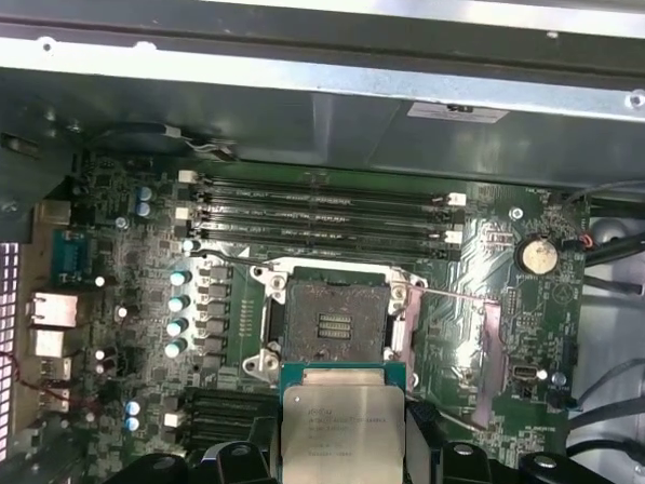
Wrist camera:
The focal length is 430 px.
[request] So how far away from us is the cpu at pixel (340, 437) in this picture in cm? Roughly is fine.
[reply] 15 centimeters.
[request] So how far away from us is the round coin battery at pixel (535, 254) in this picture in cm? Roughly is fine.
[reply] 25 centimeters.
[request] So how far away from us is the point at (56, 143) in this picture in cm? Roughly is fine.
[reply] 19 centimeters.
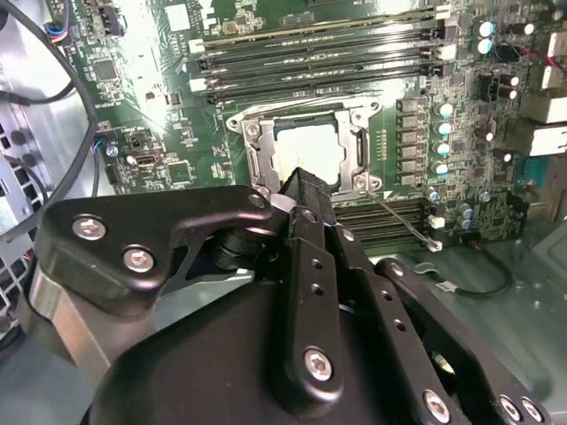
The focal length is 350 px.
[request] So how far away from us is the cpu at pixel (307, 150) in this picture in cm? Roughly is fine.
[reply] 24 centimeters.
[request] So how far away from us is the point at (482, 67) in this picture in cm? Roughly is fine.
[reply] 22 centimeters.
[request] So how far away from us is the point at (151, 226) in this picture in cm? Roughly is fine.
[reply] 8 centimeters.
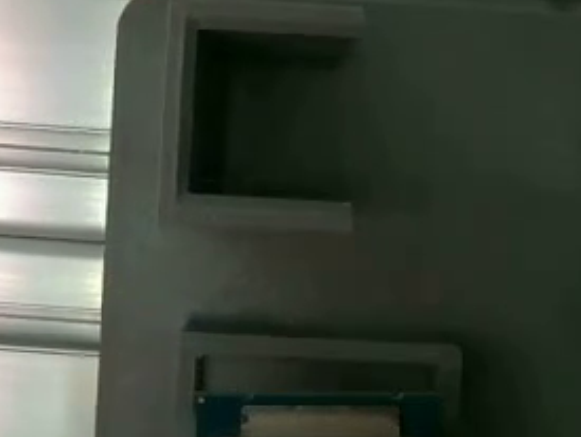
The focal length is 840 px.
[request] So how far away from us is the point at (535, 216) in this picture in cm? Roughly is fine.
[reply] 18 centimeters.
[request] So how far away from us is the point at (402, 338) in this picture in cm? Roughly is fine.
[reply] 18 centimeters.
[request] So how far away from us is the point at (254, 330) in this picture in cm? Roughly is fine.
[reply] 18 centimeters.
